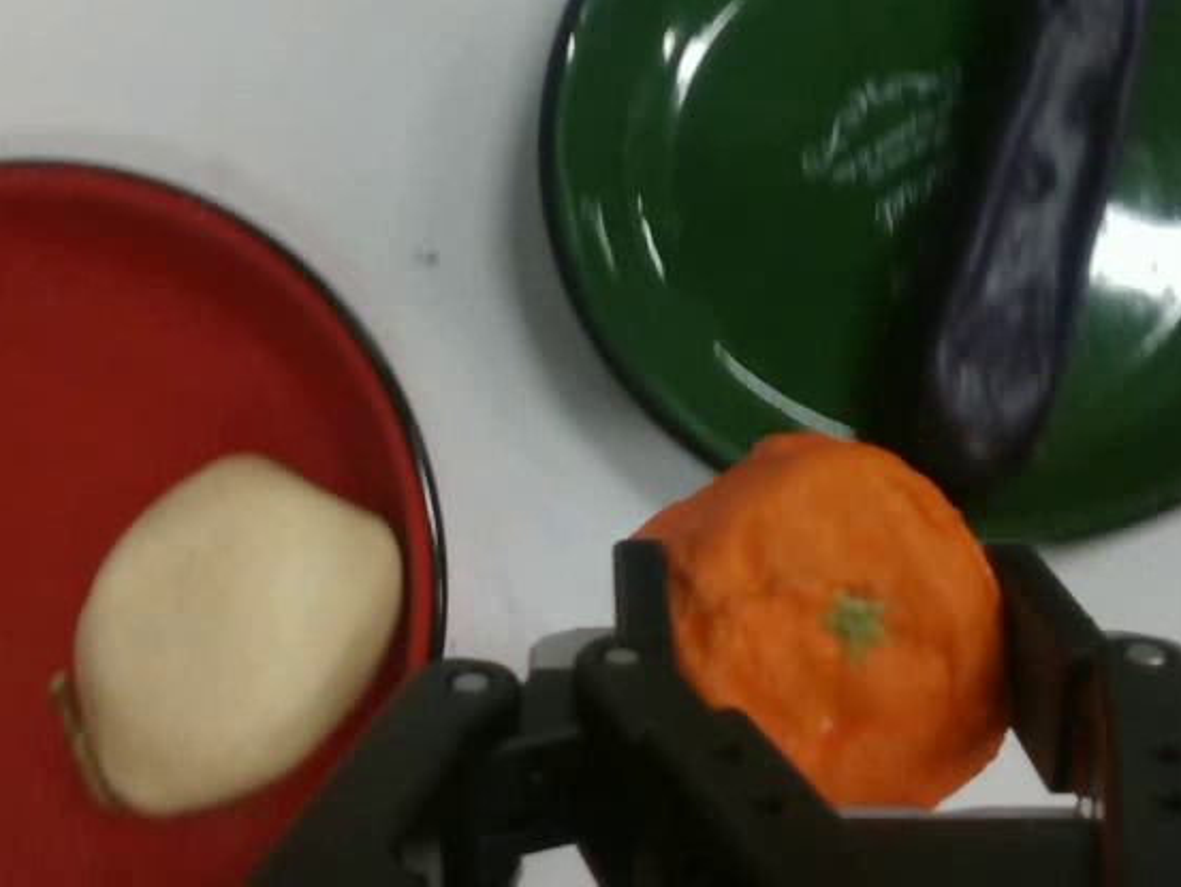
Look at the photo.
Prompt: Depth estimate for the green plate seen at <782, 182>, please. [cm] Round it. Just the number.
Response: 36

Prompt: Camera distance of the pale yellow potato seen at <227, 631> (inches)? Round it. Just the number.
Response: 12

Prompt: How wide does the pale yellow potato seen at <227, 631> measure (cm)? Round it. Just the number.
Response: 7

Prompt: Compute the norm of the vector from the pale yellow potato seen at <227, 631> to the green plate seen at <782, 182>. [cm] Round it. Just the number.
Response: 19

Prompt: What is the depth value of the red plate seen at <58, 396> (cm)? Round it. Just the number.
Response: 37

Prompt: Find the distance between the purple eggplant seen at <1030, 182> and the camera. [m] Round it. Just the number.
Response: 0.32

